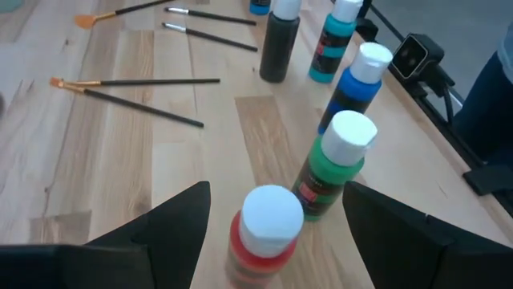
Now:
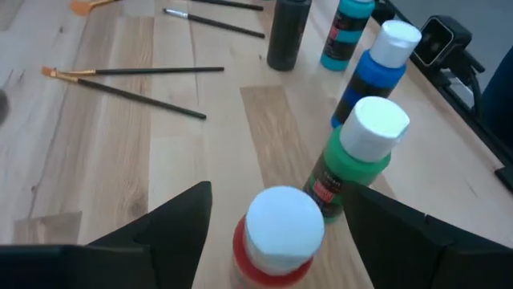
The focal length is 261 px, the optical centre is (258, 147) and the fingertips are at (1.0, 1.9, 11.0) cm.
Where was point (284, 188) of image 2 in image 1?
[273, 186]
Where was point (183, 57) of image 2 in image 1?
[182, 69]
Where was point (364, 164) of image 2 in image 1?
[341, 167]
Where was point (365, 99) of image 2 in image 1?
[340, 113]
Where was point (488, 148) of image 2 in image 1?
[458, 154]
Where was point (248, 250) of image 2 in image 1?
[243, 237]
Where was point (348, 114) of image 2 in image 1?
[327, 125]
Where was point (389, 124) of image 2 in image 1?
[360, 135]
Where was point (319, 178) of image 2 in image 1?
[304, 180]
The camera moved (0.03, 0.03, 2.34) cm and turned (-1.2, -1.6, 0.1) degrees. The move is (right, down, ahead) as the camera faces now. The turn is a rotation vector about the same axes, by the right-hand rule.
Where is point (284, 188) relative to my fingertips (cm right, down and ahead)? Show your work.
Match in image 1: (273, 186)
Lens distortion: small
With the camera's turn undone = (273, 186) rotated by (1.2, 1.6, -0.1) degrees = (280, 180)
Shift in y = 180 - 188 = -8 px, too small to triangulate
Estimated depth ≈ 9.5 cm
Right of the camera = (x - centre x) * depth / focal length = (284 - 258) * 9.5 / 261 = 0.9 cm
Down from the camera = (y - centre y) * depth / focal length = (188 - 147) * 9.5 / 261 = 1.5 cm
From the fingertips = (right, down, depth) - fingertips = (0.9, 1.5, 9.5) - (1.0, 1.9, 11.0) = (-0.1, -0.4, -1.5) cm
Between the fingers? yes
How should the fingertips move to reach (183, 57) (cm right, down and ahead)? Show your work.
Match in image 1: (182, 69)
Lens distortion: small
With the camera's turn undone = (182, 69) rotated by (1.2, 1.6, -0.1) degrees = (189, 64)
Shift in y = 64 - 57 = 7 px, too small to triangulate
Estimated depth ≈ 29.2 cm
Right of the camera = (x - centre x) * depth / focal length = (183 - 258) * 29.2 / 261 = -8.4 cm
Down from the camera = (y - centre y) * depth / focal length = (57 - 147) * 29.2 / 261 = -10.1 cm
From the fingertips = (right, down, depth) - fingertips = (-8.4, -10.1, 29.2) - (1.0, 1.9, 11.0) = (-9.4, -12.0, 18.2) cm
Between the fingers? no
